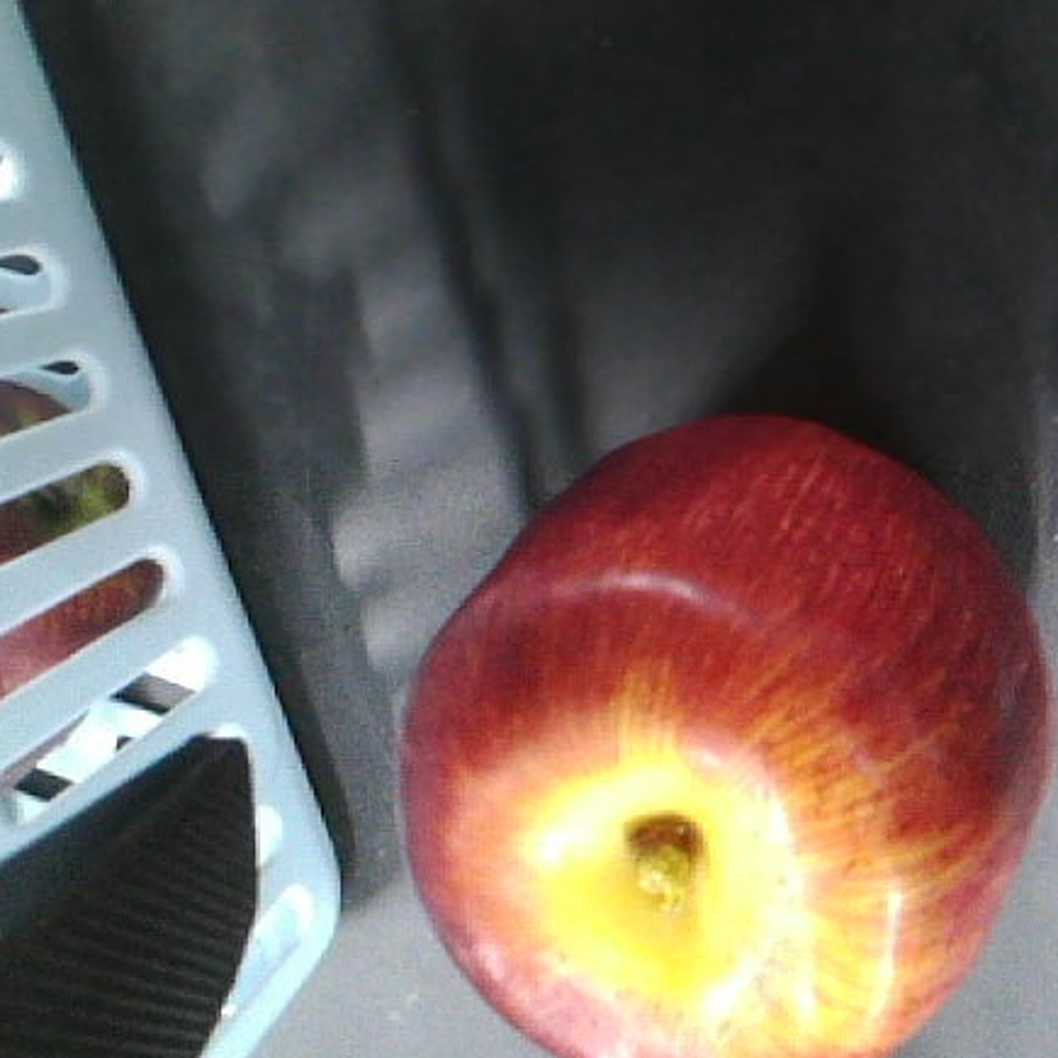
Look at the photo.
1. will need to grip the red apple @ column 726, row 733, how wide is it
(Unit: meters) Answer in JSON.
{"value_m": 0.068}
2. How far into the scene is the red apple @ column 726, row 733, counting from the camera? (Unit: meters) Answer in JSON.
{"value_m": 0.119}
